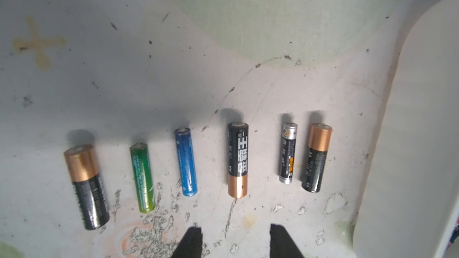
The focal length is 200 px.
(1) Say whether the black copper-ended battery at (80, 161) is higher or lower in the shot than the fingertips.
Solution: Higher
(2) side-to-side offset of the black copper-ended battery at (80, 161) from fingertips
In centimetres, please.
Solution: 8.9 cm to the left
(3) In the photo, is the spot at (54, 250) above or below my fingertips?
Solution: Below
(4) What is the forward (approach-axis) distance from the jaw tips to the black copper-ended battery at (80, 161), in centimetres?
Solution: Around 2.9 cm
